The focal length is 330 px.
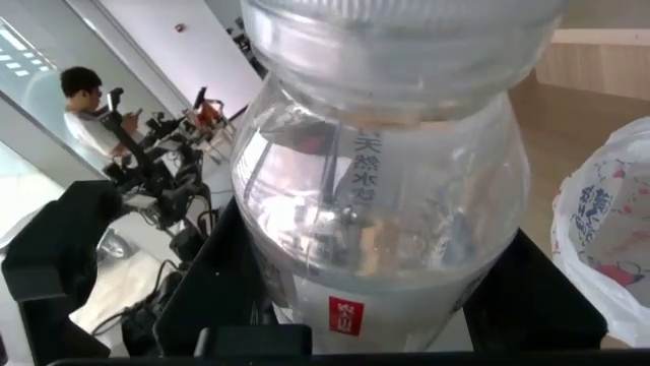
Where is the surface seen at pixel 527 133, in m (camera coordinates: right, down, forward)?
(0.483, -0.118, 0.793)

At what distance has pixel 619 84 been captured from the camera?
68.6cm

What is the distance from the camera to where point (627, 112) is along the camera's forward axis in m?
0.675

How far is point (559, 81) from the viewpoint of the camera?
81.9cm

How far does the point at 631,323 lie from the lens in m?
0.345

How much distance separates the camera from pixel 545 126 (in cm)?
77.0

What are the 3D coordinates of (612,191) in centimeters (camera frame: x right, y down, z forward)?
(41.8, 1.2, 48.3)

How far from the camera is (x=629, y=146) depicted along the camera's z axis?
46.9 centimetres

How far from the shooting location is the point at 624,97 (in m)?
0.692

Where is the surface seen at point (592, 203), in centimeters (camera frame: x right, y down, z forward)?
(39.4, 3.0, 48.9)

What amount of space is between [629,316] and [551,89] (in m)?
0.663

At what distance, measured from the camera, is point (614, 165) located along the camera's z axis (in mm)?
475

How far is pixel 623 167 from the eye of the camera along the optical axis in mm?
473

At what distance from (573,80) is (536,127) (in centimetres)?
13.6
